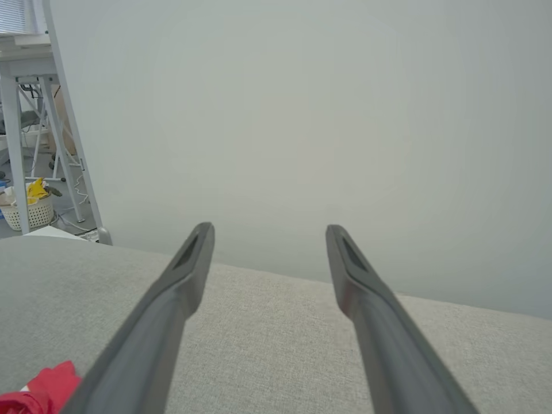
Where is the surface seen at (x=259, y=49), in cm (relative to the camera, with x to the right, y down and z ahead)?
(-3.1, -29.0, 51.4)

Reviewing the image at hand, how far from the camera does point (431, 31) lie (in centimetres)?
43.3

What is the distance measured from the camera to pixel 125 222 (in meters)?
0.802

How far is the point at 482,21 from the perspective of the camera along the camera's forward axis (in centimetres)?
41.0

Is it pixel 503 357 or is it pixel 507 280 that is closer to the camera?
pixel 503 357

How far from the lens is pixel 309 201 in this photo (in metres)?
0.596

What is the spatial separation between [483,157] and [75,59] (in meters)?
0.893

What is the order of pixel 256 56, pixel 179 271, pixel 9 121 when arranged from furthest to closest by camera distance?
pixel 9 121 → pixel 256 56 → pixel 179 271

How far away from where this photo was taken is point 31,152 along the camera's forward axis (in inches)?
104.91

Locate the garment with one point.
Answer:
(35, 393)

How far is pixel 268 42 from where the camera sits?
0.505 metres

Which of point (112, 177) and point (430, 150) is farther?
point (112, 177)

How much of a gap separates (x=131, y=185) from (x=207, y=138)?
287 millimetres

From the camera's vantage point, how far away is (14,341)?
295 mm

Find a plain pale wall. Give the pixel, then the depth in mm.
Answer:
(324, 115), 524 mm

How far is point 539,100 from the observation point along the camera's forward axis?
0.428m

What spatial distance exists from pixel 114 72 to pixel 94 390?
2.476 ft

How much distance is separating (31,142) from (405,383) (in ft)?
12.546

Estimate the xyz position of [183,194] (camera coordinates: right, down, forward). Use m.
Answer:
(-0.232, -0.031, 0.692)
